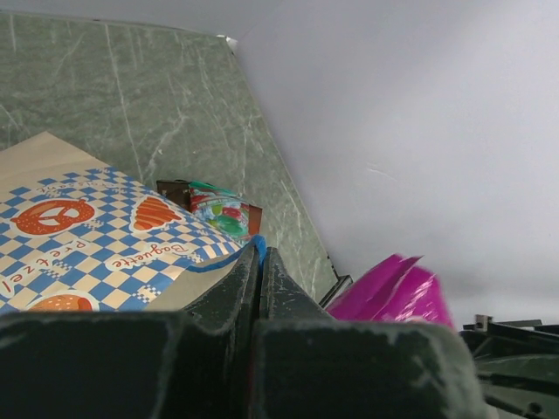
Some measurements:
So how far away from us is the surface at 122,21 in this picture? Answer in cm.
64.8cm.

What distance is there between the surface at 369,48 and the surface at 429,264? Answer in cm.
51.8cm.

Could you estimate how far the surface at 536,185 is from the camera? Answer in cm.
65.6cm.

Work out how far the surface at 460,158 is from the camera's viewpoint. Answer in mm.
711mm.

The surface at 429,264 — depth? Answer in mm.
826mm.

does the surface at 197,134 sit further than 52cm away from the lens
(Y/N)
Y.

